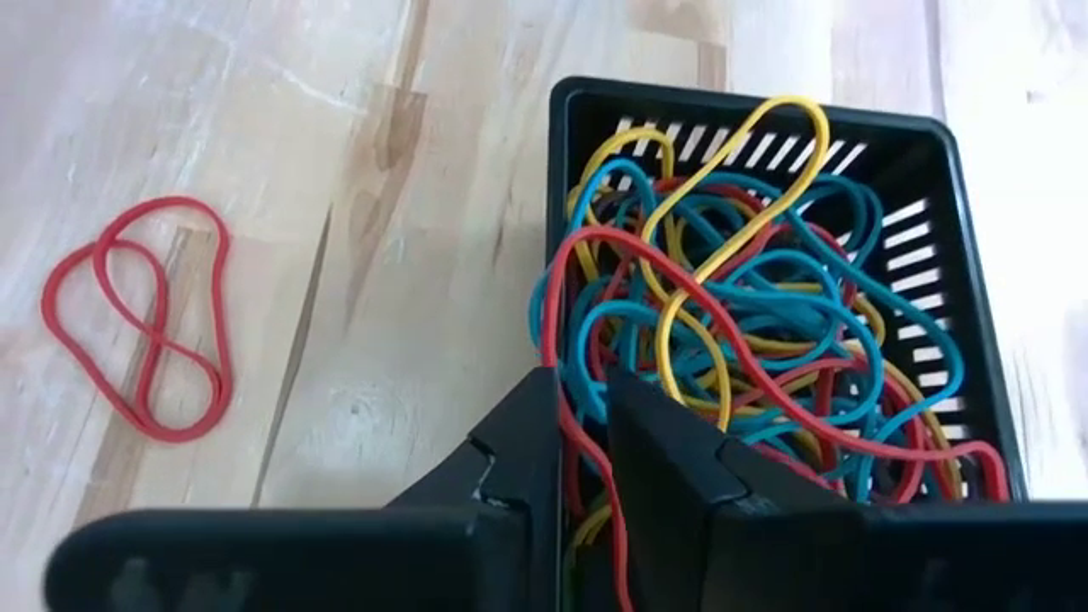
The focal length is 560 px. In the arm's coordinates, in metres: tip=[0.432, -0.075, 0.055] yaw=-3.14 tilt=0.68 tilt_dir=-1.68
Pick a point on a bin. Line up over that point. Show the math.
Bin: pixel (929, 153)
Spot straight below the gripper: (590, 401)
Error right in the image ≈ 0.099 m
Error up in the image ≈ 0.071 m
Image right, in the arm's axes = (cos(yaw), sin(yaw)) = (cos(-3.14), sin(-3.14)) = (-1.000, -0.002)
Image up, in the arm's axes = (-sin(yaw), cos(yaw)) = (0.002, -1.000)
Move = error right * image right + error up * image up = 0.099 * (-1.000, -0.002) + 0.071 * (0.002, -1.000) = (-0.099, -0.071) m
New position = tip + move = (0.432, -0.075) + (-0.099, -0.071) = (0.333, -0.146) m
Distance to move = sqrt((-0.099)^2 + (-0.071)^2) = 0.122 m
Lined up already (within 0.02 m)? 0.122 >= 0.02, so no
